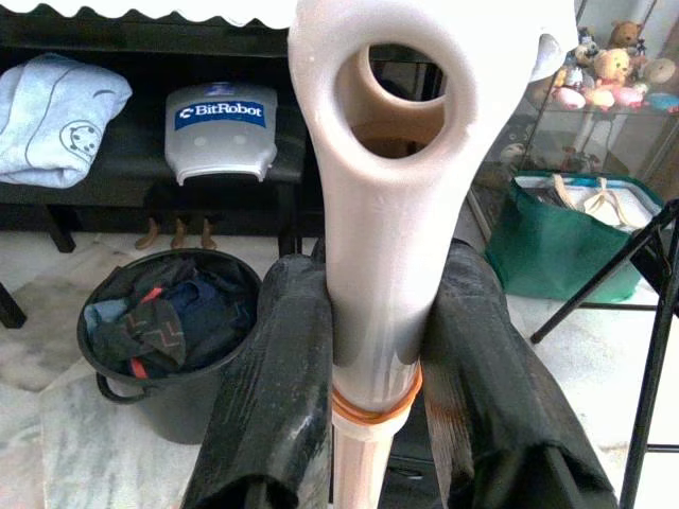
**Question:** 500 mm: is point [71, 257] farther than that from the camera? Write 1 for yes and 0 for no.
**Answer:** 1

**Question:** farther from camera: point [137, 316] than point [376, 403]? Write 1 for yes and 0 for no.
**Answer:** 1

**Question:** Quick one: depth of point [176, 242]?
**Answer:** 1160 mm.

**Question:** I'd like to know which is nearer the camera: point [204, 466] or point [601, 360].
**Answer:** Point [204, 466].

